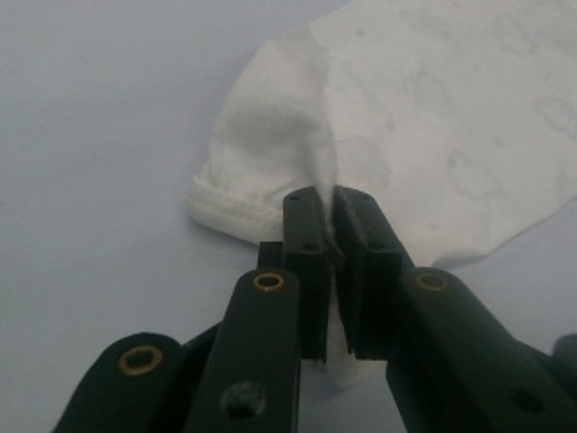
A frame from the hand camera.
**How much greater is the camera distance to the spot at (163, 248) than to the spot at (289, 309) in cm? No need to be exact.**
4

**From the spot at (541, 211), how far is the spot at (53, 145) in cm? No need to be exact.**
15

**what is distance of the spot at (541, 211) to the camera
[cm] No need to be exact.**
12

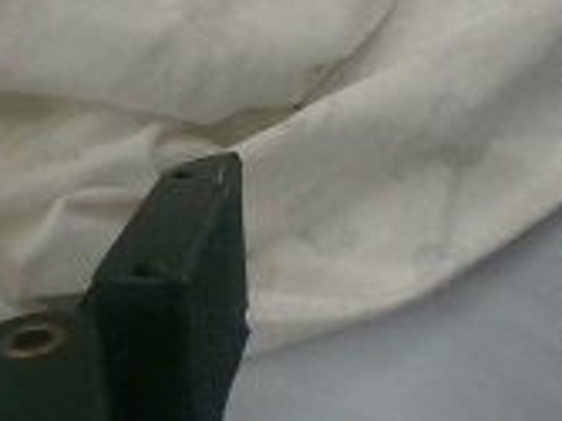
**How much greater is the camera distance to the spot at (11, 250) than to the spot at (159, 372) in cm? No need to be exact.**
6

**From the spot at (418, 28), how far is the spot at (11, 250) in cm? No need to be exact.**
11

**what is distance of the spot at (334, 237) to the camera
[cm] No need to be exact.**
17

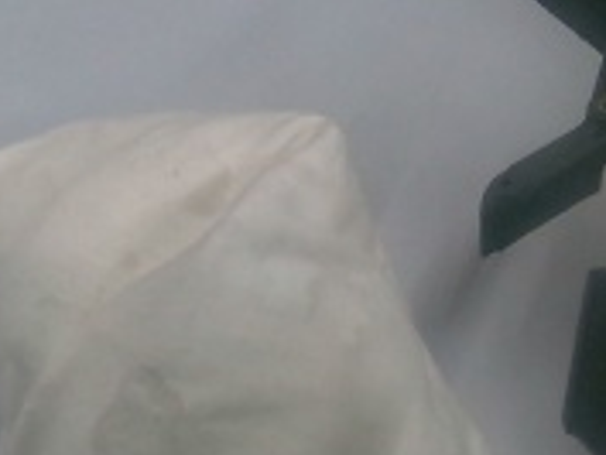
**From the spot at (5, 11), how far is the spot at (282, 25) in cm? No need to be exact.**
11

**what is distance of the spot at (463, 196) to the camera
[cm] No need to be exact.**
30

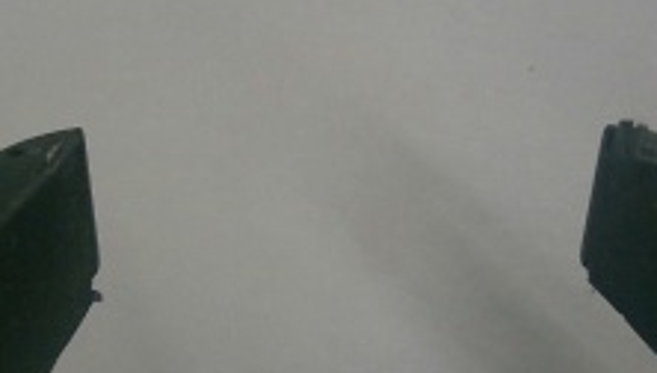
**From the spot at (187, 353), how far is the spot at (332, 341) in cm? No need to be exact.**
4

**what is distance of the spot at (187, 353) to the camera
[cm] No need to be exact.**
17

